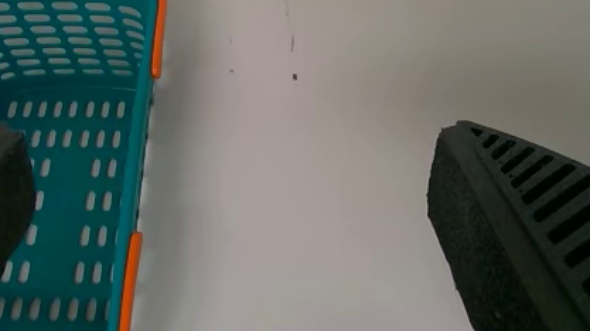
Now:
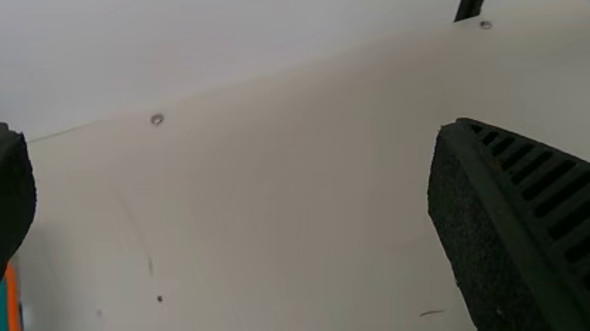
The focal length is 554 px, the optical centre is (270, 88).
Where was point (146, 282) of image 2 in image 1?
[284, 57]
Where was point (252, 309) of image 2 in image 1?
[387, 114]
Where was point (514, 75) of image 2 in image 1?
out of view
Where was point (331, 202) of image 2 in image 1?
[496, 44]
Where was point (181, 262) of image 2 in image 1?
[324, 51]
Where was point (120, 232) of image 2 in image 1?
[269, 6]
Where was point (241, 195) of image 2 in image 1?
[400, 9]
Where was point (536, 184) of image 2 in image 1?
on the gripper
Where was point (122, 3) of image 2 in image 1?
out of view
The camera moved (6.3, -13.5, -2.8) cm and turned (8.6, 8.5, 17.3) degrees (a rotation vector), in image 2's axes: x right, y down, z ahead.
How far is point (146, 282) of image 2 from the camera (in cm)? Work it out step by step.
In image 1: (284, 57)
Lens distortion: small
Corrected for the turn = (284, 57) rotated by (-8.6, -8.5, -17.3) degrees = (205, 149)
Parallax in y = 149 - 282 = -133 px
Pixels from centre = 149 - 88 = 61 px
Depth = (focal length * move down - pixels from centre * move ahead) / parallax = (554 * (-13.5) - 61 * (-2.8)) / (-133) = (-7479 - (-170.8)) / (-133) = -7308.2 / (-133) = 54.9 cm
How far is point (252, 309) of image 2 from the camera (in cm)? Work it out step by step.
In image 1: (387, 114)
Lens distortion: small
Corrected for the turn = (387, 114) rotated by (-8.6, -8.5, -17.3) degrees = (320, 172)
Parallax in y = 172 - 309 = -137 px
Pixels from centre = 172 - 88 = 84 px
Depth = (focal length * move down - pixels from centre * move ahead) / parallax = (554 * (-13.5) - 84 * (-2.8)) / (-137) = (-7479 - (-235.2)) / (-137) = -7243.8 / (-137) = 52.9 cm
